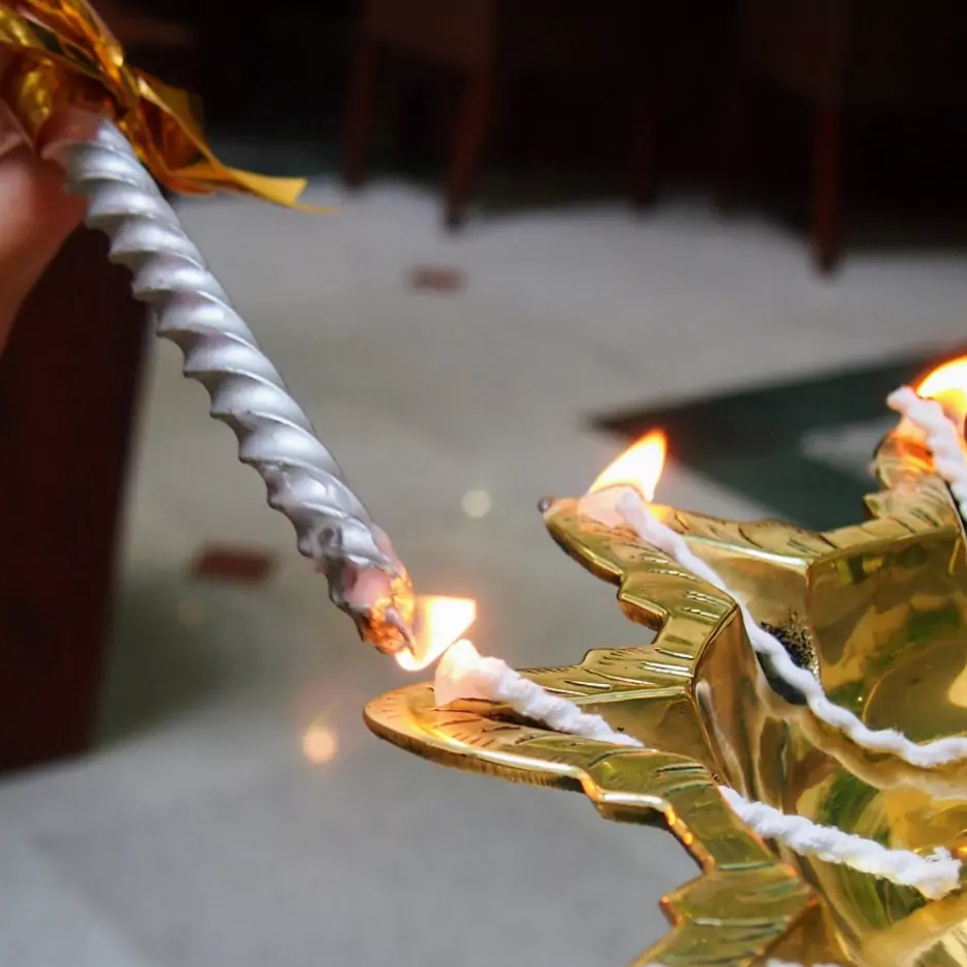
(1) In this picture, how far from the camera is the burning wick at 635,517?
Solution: The camera sees the burning wick at 635,517 at a depth of 697 millimeters.
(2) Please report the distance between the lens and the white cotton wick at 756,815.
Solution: The distance between the lens and the white cotton wick at 756,815 is 604 millimeters.
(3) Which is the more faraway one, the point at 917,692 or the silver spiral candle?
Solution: Checking the point at 917,692 against the silver spiral candle, the farther from the camera turns out to be the point at 917,692.
